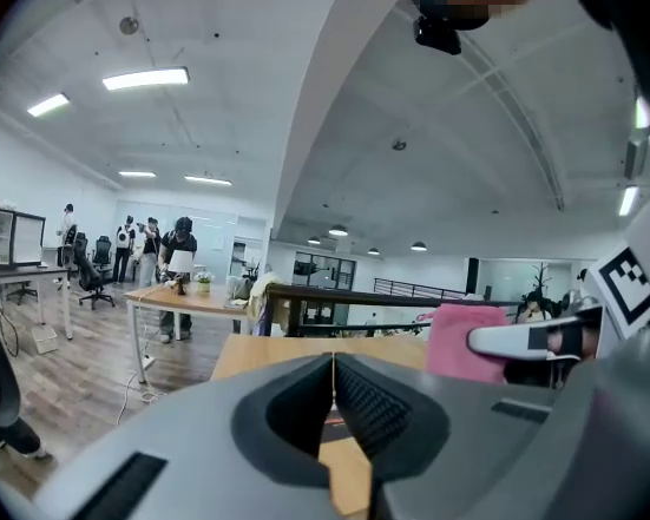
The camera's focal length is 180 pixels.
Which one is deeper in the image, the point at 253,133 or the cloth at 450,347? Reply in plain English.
Of the cloth at 450,347 and the point at 253,133, the more remote from the camera is the point at 253,133.
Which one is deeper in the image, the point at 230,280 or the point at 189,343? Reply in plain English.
Of the point at 189,343 and the point at 230,280, the more remote from the camera is the point at 189,343.
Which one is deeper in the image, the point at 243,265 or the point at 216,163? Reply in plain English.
Of the point at 216,163 and the point at 243,265, the more remote from the camera is the point at 243,265.
